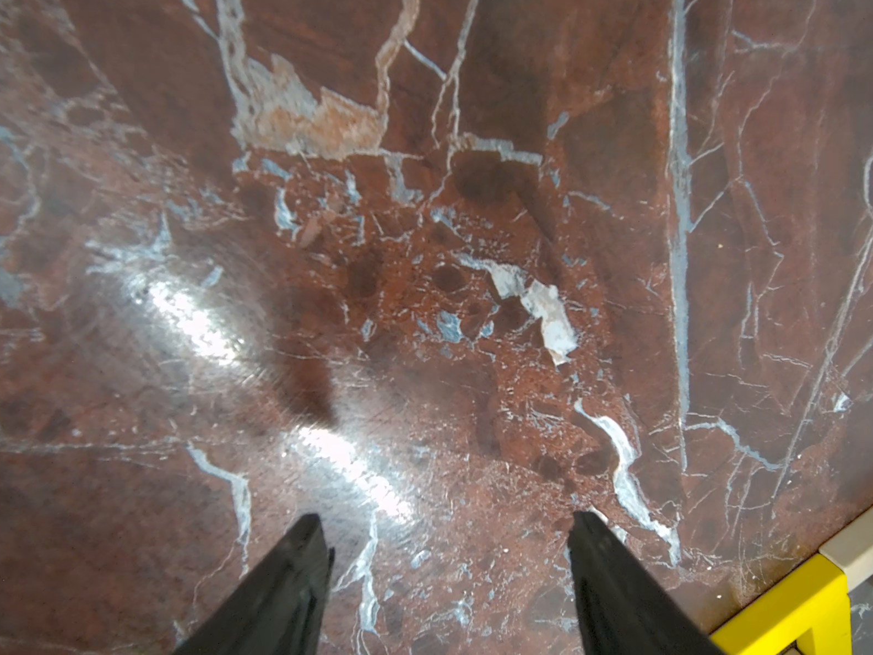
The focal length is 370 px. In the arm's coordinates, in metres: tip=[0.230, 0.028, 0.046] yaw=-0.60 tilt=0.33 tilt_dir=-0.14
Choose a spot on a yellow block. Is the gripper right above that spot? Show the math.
Yellow block: at (801, 612)
Going straight down, the gripper lands at: (417, 442)
Offset right in the image ~ 0.224 m
Offset up in the image ~ -0.147 m
Image right, in the arm's axes = (cos(yaw), sin(yaw)) = (cos(-0.60), sin(-0.60)) = (0.825, -0.565)
Image up, in the arm's axes = (-sin(yaw), cos(yaw)) = (0.565, 0.825)
Move = offset right * image right + offset up * image up = 0.224 * (0.825, -0.565) + (-0.147) * (0.565, 0.825) = (0.102, -0.248) m
Goal = tip + move = (0.230, 0.028) + (0.102, -0.248) = (0.332, -0.220) m
Distance to move = sqrt(0.102**2 + (-0.248)**2) = 0.268 m
Lined up (within 0.02 m)? 0.268 >= 0.02, so no
